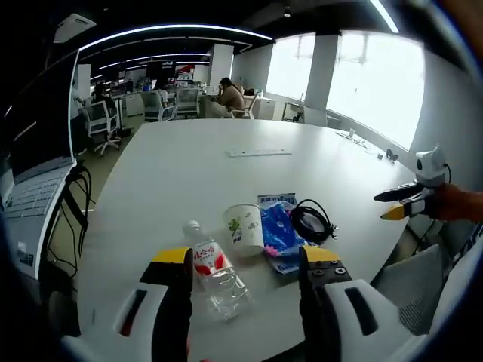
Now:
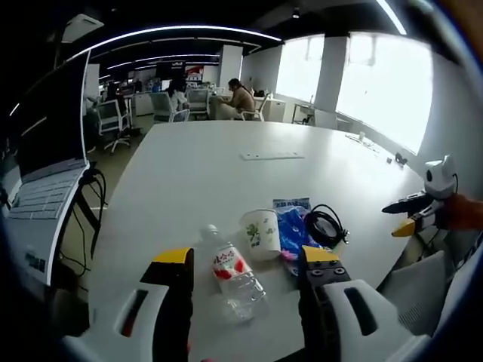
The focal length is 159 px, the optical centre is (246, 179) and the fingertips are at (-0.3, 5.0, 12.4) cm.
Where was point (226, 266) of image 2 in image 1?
[206, 261]
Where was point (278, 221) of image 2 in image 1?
[261, 216]
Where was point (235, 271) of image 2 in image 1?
[215, 267]
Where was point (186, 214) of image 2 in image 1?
[171, 211]
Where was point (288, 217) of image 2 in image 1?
[273, 212]
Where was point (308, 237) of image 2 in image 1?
[293, 232]
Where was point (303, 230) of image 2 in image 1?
[289, 225]
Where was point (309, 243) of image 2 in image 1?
[295, 238]
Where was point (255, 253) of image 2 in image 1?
[237, 248]
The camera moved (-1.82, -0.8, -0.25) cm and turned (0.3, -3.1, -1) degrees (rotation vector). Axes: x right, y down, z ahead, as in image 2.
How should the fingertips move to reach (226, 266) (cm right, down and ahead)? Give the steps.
Same point in image 1: (206, 261)
Lens distortion: too large to triangulate
Depth ~ 19.8 cm
Right of the camera ~ -2.8 cm
Down from the camera ~ 12.1 cm
Offset = (right, down, depth) - fingertips = (-2.8, 12.1, 19.8) - (-0.3, 5.0, 12.4) = (-2.5, 7.1, 7.4) cm
Would closing now pinch that exact spot? no
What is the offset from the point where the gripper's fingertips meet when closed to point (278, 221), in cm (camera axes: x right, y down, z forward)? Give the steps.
Same point in image 1: (261, 216)
Lens distortion: small
With the camera's turn undone = (261, 216) rotated by (-0.3, 3.1, 1) degrees = (269, 217)
Shift in x = 269 - 278 = -9 px, too small to triangulate
Depth ~ 31.3 cm
Right of the camera ~ 6.5 cm
Down from the camera ~ 8.5 cm
Offset = (right, down, depth) - fingertips = (6.5, 8.5, 31.3) - (-0.3, 5.0, 12.4) = (6.8, 3.5, 18.9) cm
Would closing now pinch that exact spot? no
